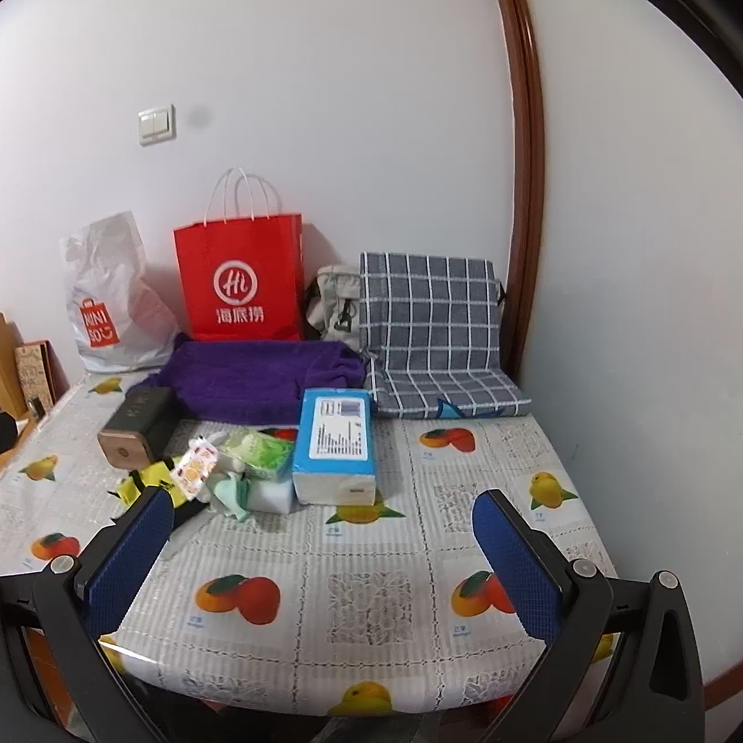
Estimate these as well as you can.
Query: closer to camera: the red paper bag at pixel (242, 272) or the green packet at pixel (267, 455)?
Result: green packet
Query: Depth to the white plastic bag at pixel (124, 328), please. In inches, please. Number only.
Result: 23.1
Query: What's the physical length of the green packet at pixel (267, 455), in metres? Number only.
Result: 0.079
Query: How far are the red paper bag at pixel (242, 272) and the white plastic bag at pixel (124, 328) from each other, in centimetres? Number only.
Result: 25.1
